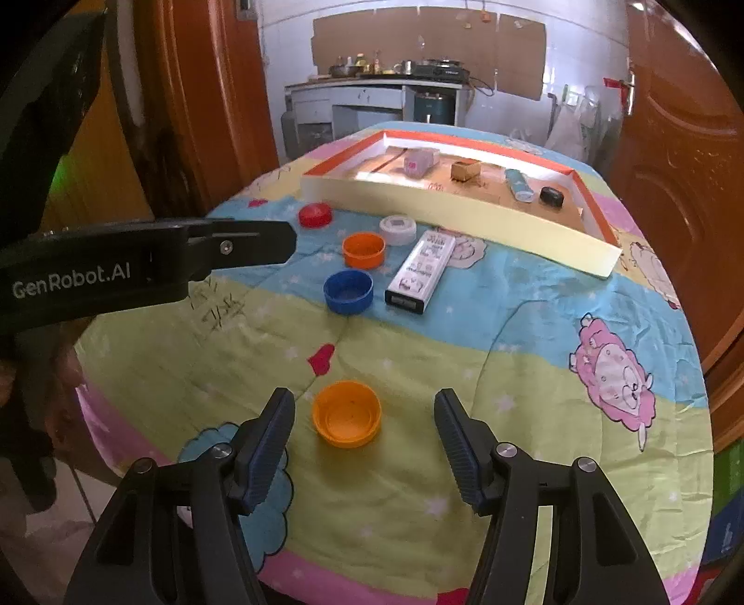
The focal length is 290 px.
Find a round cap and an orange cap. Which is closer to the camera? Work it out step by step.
Round cap: pixel (316, 215), depth: about 23.5 cm
Orange cap: pixel (347, 412), depth: about 12.6 cm
Depths: 12.6 < 23.5
Closer: orange cap
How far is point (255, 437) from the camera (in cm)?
7.9
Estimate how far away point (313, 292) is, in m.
0.188
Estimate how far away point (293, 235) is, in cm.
12.2
